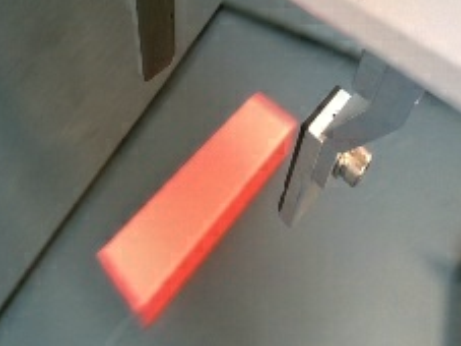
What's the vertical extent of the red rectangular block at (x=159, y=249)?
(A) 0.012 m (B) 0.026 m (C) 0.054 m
(B) 0.026 m
